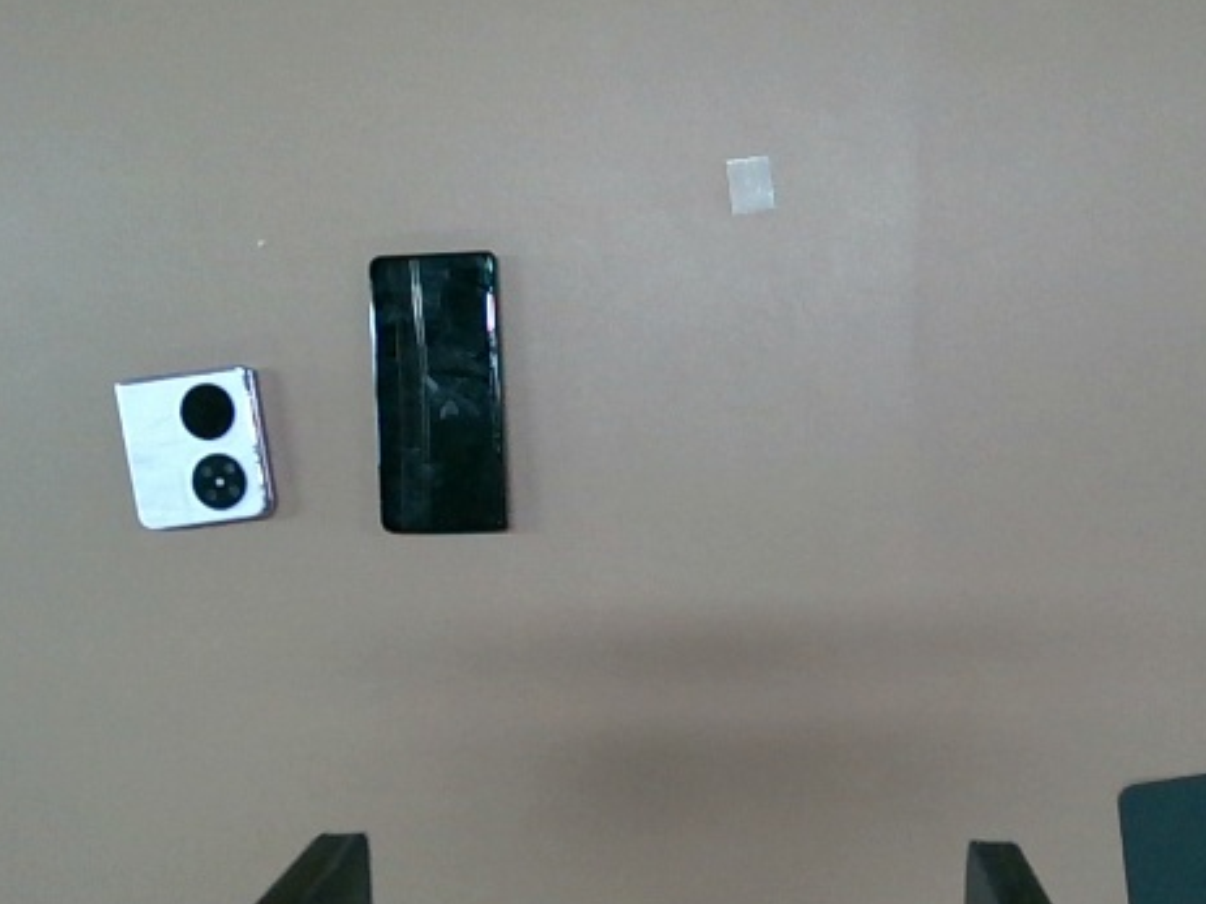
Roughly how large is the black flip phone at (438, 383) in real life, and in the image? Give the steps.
Physical span ≈ 15.7 cm
Edges: (433, 253), (445, 532)
Apparent span = √((445 − 433)² + (532 − 253)²) = 279 px
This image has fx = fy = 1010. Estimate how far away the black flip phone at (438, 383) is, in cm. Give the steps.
Distance = focal length × physical span / apparent span = 1010 × 15.7 / 279 = 56.8 cm
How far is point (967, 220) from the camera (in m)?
0.561
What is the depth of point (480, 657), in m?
0.588
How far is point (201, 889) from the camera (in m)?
0.603
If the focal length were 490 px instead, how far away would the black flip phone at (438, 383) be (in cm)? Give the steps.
Distance = focal length × physical span / apparent span = 490 × 15.7 / 279 = 27.6 cm
